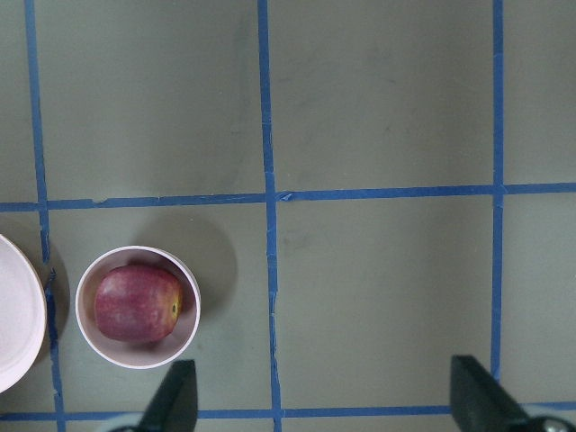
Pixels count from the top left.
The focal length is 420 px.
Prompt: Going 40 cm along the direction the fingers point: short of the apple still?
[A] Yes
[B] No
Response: [B]

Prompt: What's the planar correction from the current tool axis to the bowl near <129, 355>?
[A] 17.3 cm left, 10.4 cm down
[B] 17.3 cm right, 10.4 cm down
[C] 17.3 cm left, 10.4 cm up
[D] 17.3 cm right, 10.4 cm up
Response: [A]

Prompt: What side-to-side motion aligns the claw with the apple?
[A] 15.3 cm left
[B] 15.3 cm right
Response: [A]

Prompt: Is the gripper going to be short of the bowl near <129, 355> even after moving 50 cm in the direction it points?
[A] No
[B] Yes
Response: [A]

